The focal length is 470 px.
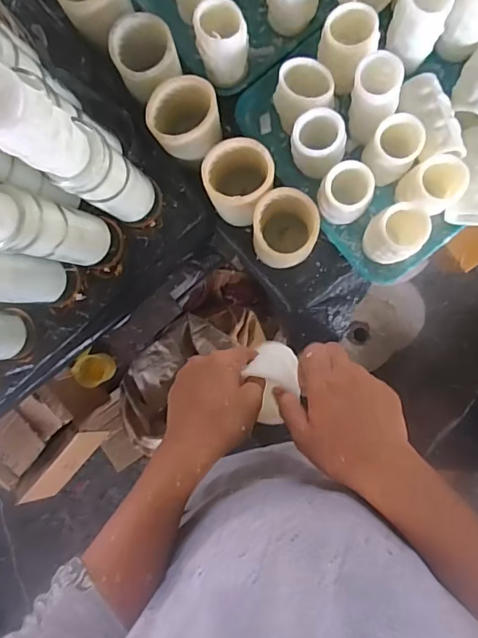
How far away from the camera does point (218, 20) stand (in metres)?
0.588

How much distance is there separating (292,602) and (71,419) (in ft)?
2.400

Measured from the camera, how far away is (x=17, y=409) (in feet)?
2.972

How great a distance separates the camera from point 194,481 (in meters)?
0.406

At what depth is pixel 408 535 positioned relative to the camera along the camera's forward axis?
37.5 cm

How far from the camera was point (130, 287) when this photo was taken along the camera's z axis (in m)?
0.678

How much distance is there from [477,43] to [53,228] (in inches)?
23.12

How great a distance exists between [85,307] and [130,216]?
0.497ft

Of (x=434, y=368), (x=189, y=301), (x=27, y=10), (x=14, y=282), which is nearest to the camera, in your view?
(x=14, y=282)

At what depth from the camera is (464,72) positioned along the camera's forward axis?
63.1cm

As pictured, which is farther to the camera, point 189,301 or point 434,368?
point 434,368

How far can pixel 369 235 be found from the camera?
626 millimetres

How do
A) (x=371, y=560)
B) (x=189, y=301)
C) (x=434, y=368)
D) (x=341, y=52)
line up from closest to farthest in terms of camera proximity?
(x=371, y=560)
(x=341, y=52)
(x=189, y=301)
(x=434, y=368)

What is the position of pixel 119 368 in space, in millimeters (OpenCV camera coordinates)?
(-296, 123, 1170)

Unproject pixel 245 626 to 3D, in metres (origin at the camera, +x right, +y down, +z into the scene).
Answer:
(0.004, 0.177, 0.271)

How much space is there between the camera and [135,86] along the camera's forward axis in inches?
23.92

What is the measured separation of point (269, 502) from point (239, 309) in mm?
844

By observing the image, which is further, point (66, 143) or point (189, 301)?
point (189, 301)

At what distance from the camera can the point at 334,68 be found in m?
0.614

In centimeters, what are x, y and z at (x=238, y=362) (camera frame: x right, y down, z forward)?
(0.0, 4.3, 46.9)

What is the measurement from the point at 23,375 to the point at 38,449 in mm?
319

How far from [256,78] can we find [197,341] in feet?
1.982
